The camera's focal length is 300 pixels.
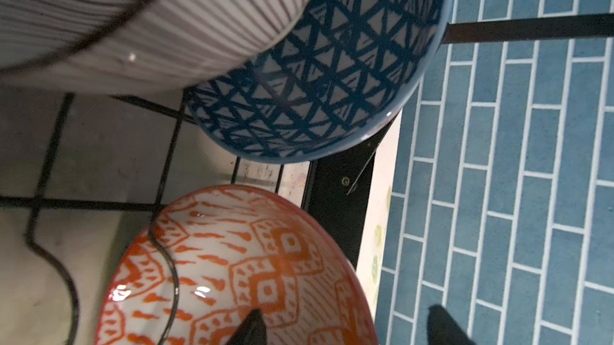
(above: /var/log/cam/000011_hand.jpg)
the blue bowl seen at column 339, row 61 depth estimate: 6 inches.
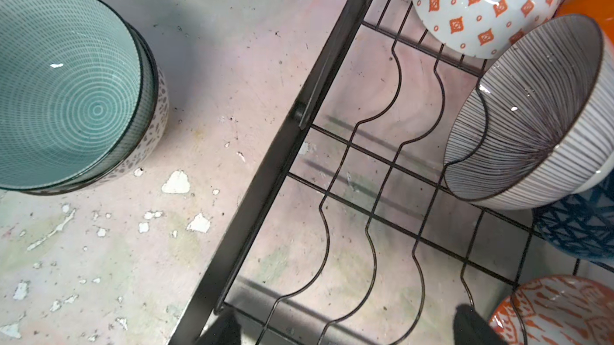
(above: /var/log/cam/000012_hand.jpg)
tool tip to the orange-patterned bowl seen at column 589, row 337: 7 inches.
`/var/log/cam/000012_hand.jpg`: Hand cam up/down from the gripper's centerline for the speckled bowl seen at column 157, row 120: Up.
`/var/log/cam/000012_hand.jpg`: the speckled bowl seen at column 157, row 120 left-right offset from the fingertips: Left 5 inches.
